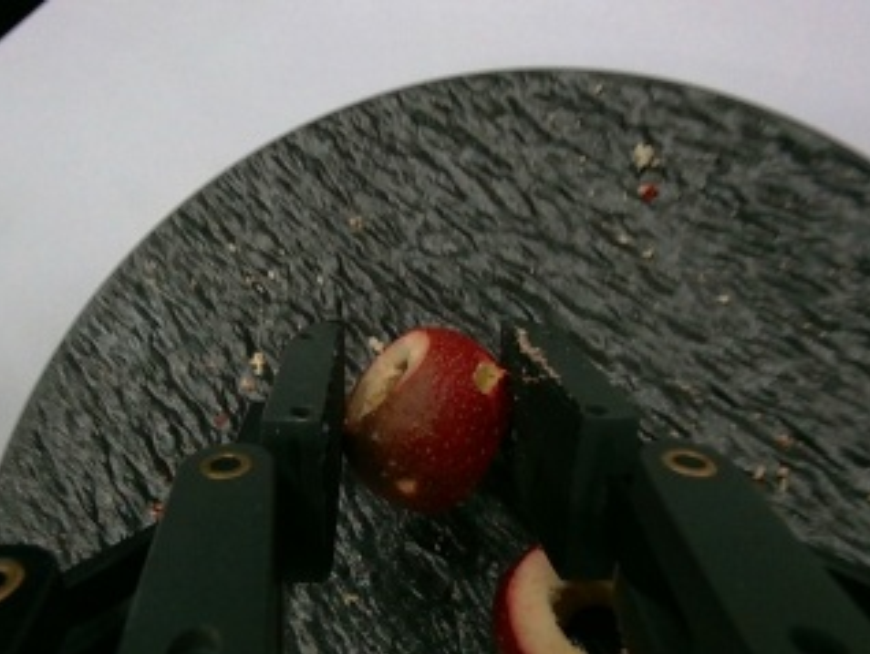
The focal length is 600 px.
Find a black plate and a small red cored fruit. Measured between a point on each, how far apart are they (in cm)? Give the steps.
Black plate: pixel (756, 294), depth ≈ 11.3 cm
Small red cored fruit: pixel (428, 406), depth ≈ 8.8 cm
Offset in the image plane ≈ 6.7 cm
Depth offset = 11.3 - 8.8 = 2.5 cm
Distance = √(offset in the image plane² + depth offset²) = √(6.7² + 2.5²) = 7.2 cm
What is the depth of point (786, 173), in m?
0.12
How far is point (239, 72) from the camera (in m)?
0.26
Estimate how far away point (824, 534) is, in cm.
9.1
